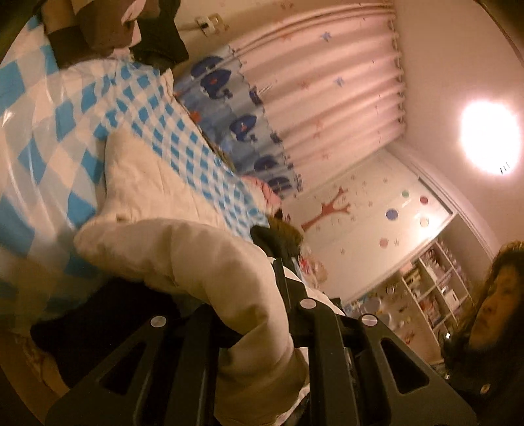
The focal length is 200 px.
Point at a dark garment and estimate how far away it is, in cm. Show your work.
Location: (264, 237)
Endpoints: (254, 226), (294, 265)
Span in pixels = sqrt((294 - 254)**2 + (265 - 226)**2) = 56 px
Actual span ~ 35.7 cm
Depth = focal length * actual span / span in pixels = 200 * 35.7 / 56 = 127.5 cm
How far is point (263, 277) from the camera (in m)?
0.07
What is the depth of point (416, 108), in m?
1.57
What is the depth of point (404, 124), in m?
1.95
